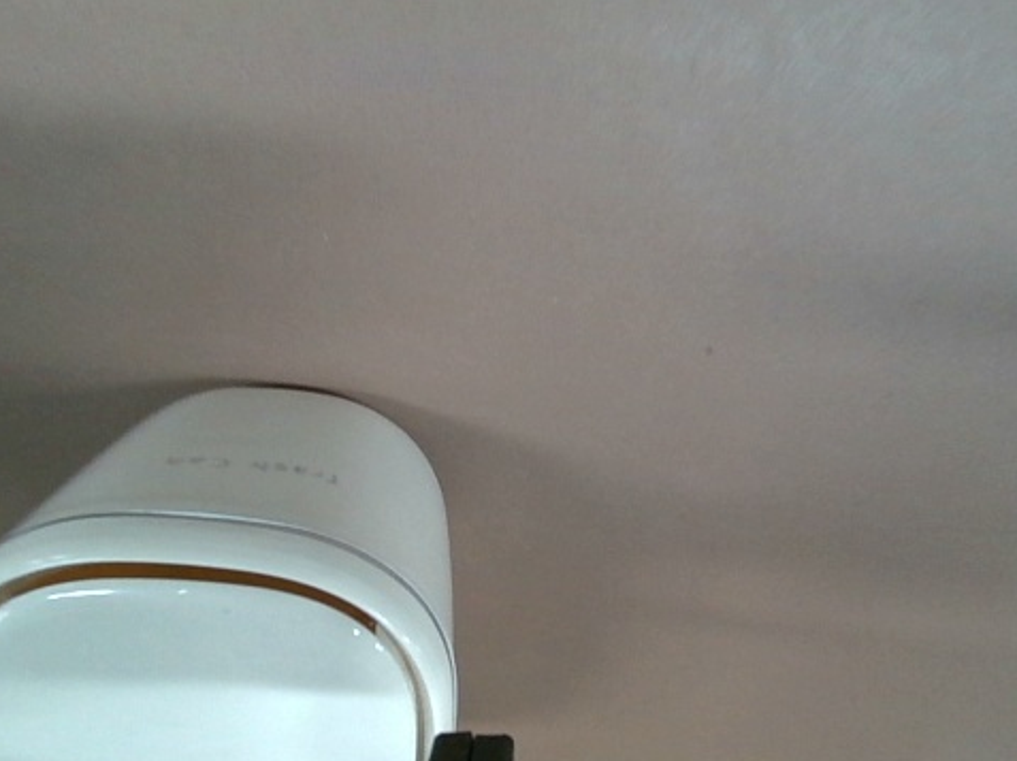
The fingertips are 7.3 inches off the floor.
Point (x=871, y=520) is 0.0 inches above the floor.
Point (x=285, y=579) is 5.3 inches above the floor.
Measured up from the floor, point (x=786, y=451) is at 0.0 inches.
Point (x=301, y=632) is 5.4 inches above the floor.
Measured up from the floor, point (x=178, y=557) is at 5.2 inches.
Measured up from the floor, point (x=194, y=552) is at 5.2 inches.
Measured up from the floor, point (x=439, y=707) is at 5.3 inches.
